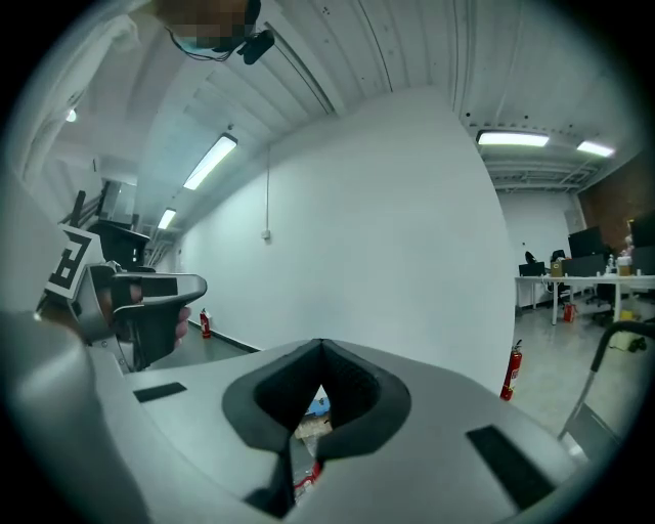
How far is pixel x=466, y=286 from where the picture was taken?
73.9 cm
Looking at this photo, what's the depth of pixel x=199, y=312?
218.8 cm
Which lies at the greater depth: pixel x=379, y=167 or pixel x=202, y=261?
pixel x=202, y=261
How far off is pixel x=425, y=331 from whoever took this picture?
83.2 cm
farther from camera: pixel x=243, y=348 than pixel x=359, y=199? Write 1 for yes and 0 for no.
1
